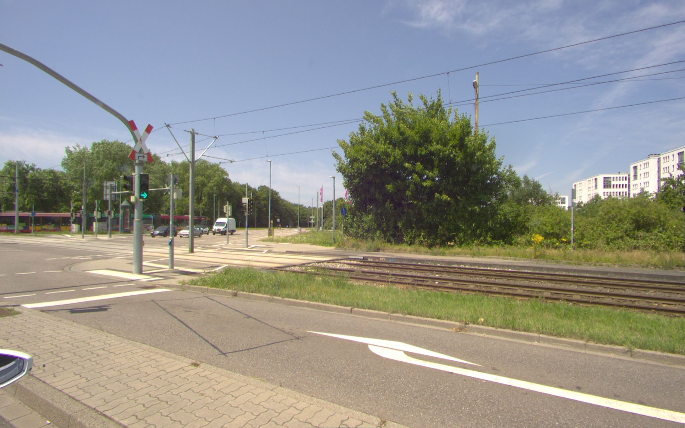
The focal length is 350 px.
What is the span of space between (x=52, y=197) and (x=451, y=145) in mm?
80281

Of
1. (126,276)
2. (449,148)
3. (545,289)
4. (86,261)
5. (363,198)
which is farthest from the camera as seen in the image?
(363,198)

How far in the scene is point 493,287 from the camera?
10562 mm

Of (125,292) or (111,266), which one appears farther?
(111,266)

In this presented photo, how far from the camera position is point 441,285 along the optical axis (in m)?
9.92

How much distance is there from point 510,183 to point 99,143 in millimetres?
85130

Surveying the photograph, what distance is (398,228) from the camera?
1064 inches

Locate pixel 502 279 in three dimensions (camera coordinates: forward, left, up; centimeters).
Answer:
(1224, -559, -200)

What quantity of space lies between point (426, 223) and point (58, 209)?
80.8 metres

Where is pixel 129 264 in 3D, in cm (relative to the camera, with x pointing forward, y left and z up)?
(1397, 853, -168)

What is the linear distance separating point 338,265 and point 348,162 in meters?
14.5

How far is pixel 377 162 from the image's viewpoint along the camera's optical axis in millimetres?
24003

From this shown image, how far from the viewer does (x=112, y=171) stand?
7139 centimetres

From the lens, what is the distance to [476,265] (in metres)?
15.3

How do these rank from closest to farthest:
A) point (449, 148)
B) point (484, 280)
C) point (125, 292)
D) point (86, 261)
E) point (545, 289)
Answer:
1. point (125, 292)
2. point (545, 289)
3. point (484, 280)
4. point (86, 261)
5. point (449, 148)

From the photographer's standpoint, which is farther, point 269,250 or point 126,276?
point 269,250

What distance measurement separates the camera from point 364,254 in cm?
2144

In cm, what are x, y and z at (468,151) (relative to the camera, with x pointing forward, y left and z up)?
(2028, -728, 387)

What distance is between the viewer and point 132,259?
1569 centimetres

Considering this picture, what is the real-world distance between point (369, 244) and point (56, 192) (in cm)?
7462

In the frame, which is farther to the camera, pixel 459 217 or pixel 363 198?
pixel 363 198

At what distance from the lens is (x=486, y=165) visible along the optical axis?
21.2 metres

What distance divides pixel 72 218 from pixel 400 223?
154 ft
